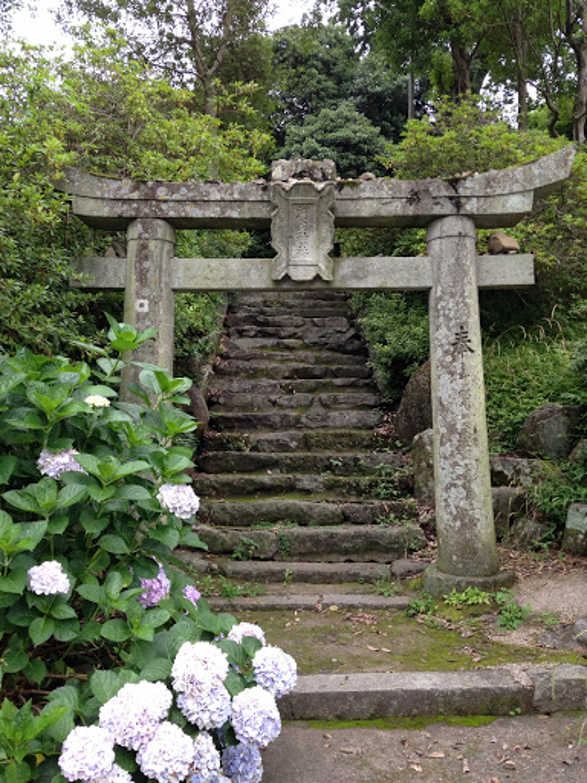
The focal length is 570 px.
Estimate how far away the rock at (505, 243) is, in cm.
506.6
